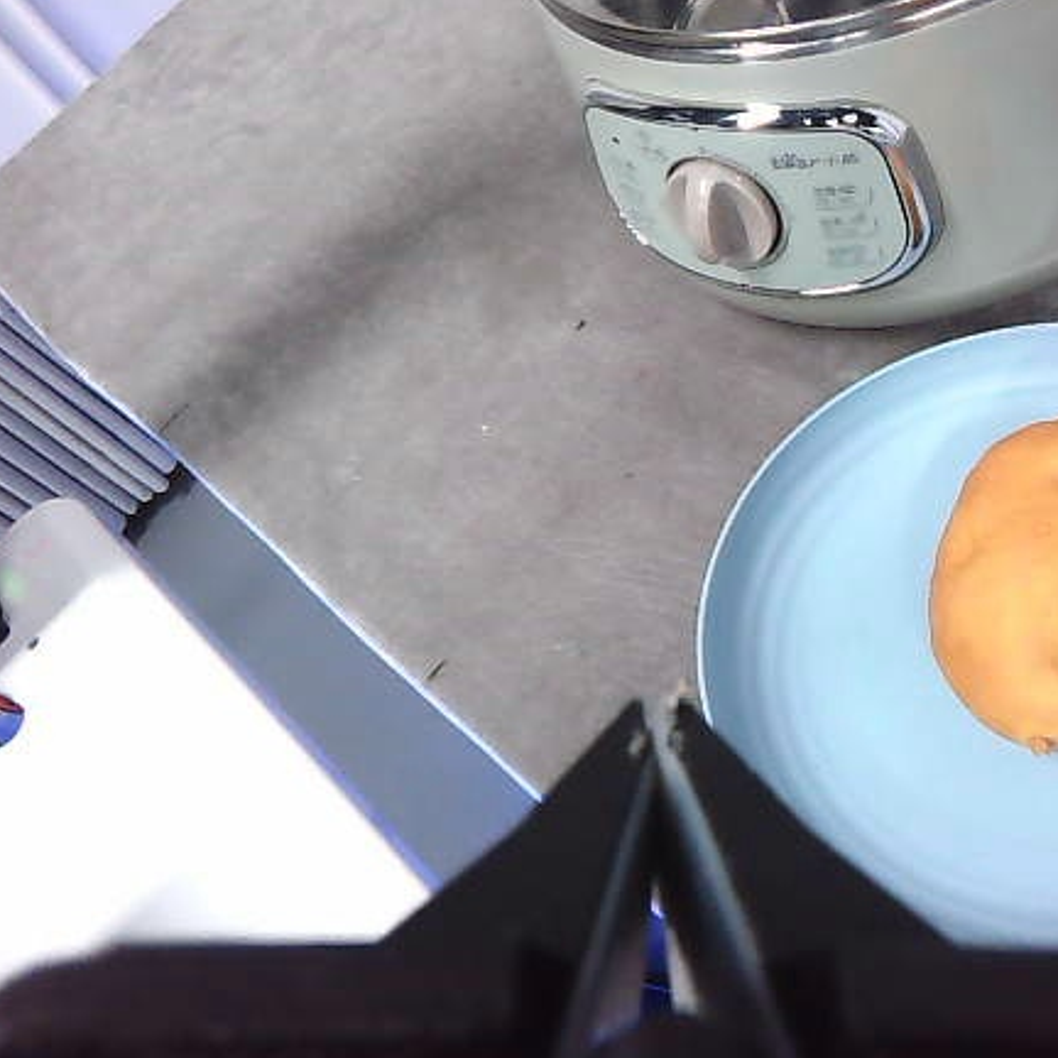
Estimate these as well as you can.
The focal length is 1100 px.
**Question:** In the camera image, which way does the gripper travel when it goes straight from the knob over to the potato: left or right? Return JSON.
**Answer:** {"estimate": "right"}

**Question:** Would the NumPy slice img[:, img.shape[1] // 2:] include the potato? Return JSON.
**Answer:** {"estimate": "yes"}

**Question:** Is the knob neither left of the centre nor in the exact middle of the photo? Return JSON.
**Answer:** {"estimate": "yes"}

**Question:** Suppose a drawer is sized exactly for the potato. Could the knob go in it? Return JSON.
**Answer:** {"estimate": "yes"}

